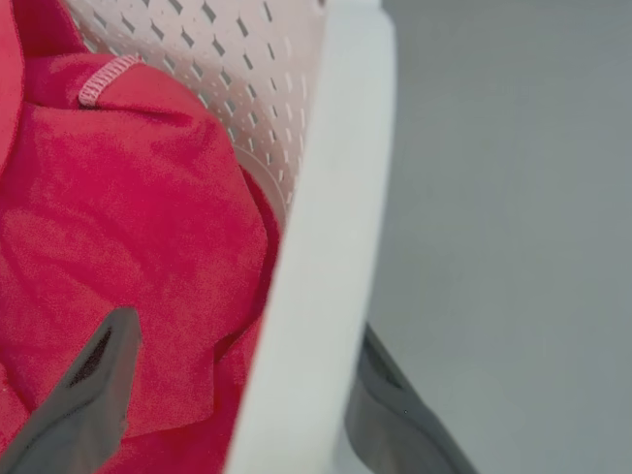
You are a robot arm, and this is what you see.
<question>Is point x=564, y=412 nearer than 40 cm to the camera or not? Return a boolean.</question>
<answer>True</answer>
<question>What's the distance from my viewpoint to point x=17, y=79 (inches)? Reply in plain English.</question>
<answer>In camera coordinates, point x=17, y=79 has a depth of 5.4 in.</answer>
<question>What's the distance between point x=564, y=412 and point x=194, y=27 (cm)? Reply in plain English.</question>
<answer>From point x=564, y=412 to point x=194, y=27 it is 23.6 cm.</answer>
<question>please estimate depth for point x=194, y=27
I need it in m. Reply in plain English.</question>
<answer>The range from the camera to point x=194, y=27 is 0.158 m.</answer>
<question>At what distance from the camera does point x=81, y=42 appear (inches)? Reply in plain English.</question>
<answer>Point x=81, y=42 lies at roughly 6.4 in from the camera.</answer>
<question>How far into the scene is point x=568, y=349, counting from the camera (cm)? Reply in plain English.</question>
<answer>Point x=568, y=349 sits 25.2 cm from the camera.</answer>
